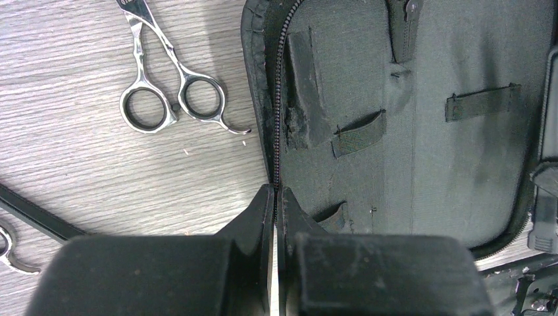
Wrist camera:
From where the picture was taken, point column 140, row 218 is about 7.1 inches away.
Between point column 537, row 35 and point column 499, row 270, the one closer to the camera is point column 537, row 35.
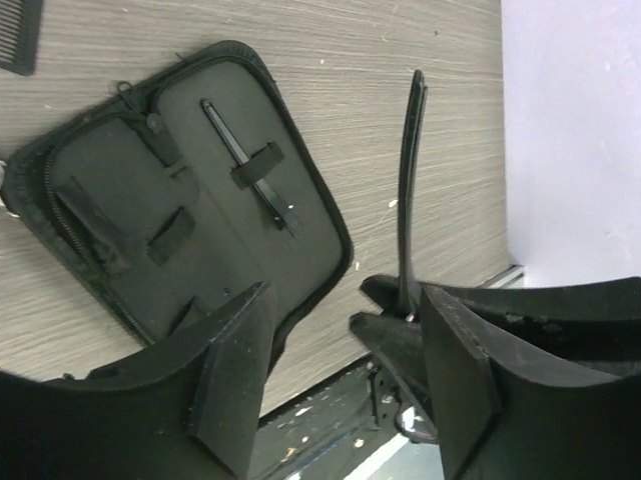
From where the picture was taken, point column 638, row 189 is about 21.8 inches away.
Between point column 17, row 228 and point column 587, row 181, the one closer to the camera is point column 17, row 228.
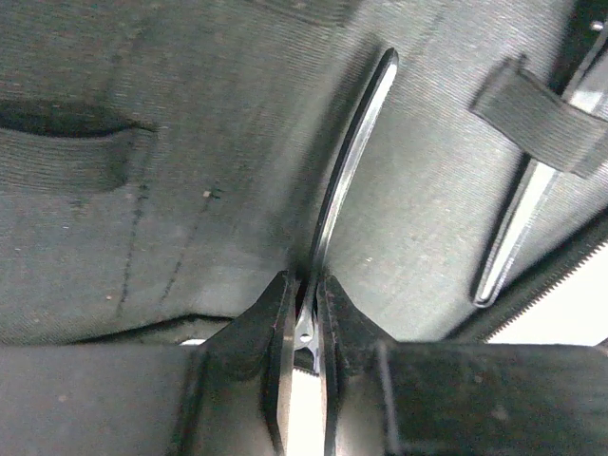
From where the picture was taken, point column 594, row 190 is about 5.1 inches away.
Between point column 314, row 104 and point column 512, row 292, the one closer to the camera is point column 314, row 104.
